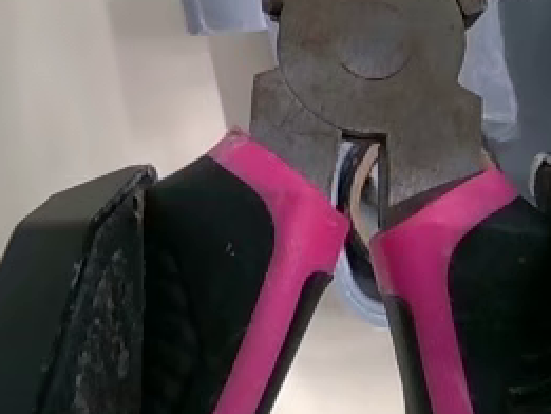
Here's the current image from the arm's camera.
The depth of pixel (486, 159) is 94mm.
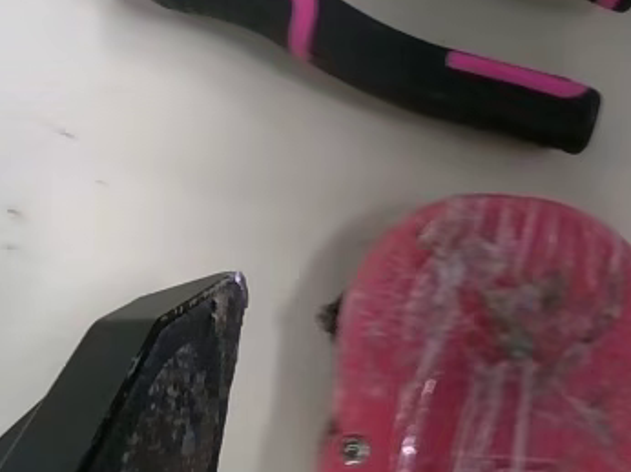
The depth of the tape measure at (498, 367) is 107mm.
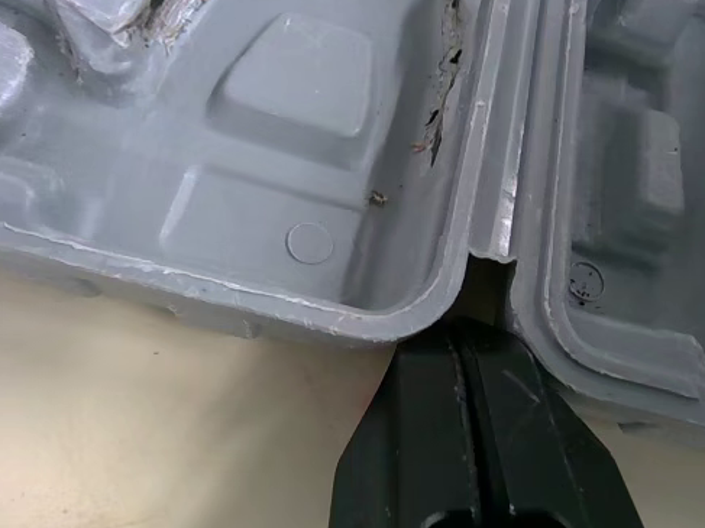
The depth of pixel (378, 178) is 109mm.
